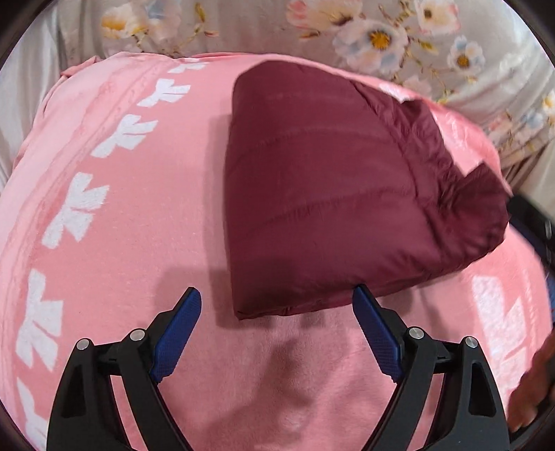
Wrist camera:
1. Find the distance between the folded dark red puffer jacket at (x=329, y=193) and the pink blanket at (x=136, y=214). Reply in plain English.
Straight-line distance, the folded dark red puffer jacket at (x=329, y=193) to the pink blanket at (x=136, y=214): 0.193m.
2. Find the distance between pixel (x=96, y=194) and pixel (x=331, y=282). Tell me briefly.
Straight-line distance, pixel (x=96, y=194) to pixel (x=331, y=282): 0.281m.
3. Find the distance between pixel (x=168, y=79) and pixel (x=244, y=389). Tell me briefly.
Straight-line distance, pixel (x=168, y=79) to pixel (x=244, y=389): 0.565m.
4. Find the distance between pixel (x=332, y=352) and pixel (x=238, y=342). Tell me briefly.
Straight-line distance, pixel (x=332, y=352) to pixel (x=238, y=342): 0.075m.
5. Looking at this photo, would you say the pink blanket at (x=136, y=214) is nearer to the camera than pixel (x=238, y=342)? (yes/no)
no
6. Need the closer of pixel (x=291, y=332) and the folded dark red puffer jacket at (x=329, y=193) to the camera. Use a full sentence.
The nearer to the camera, of pixel (x=291, y=332) and the folded dark red puffer jacket at (x=329, y=193), is the folded dark red puffer jacket at (x=329, y=193).
